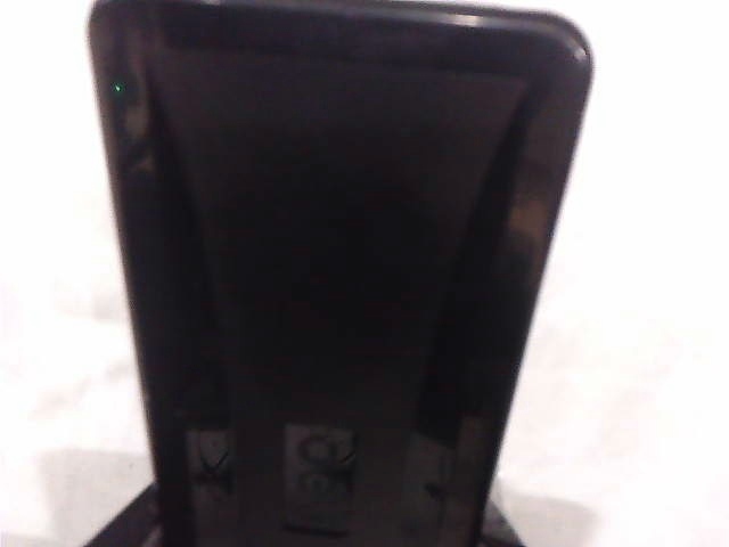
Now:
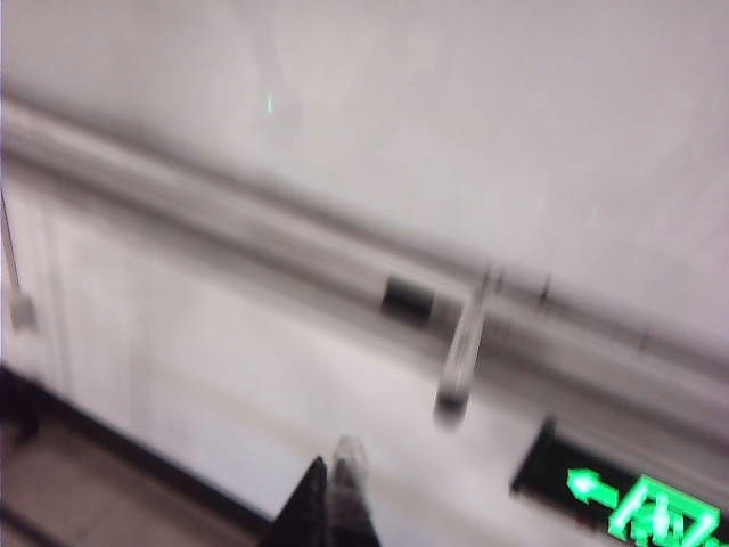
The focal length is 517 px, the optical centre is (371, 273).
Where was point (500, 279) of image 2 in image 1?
out of view
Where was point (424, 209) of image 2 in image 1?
out of view
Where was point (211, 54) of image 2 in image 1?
out of view
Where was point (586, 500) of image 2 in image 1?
out of view
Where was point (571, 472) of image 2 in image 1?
out of view
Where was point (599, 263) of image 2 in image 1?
out of view
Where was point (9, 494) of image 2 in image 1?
out of view
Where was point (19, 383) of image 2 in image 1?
out of view
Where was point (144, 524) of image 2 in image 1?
out of view
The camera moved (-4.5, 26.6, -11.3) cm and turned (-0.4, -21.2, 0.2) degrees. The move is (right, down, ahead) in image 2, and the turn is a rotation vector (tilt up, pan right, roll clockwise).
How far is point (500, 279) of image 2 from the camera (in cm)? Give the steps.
Same point in image 1: out of view, so can't triangulate
Depth ~ 34.5 cm
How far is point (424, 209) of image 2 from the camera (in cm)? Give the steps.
Same point in image 1: out of view, so can't triangulate
Depth ~ 34.4 cm
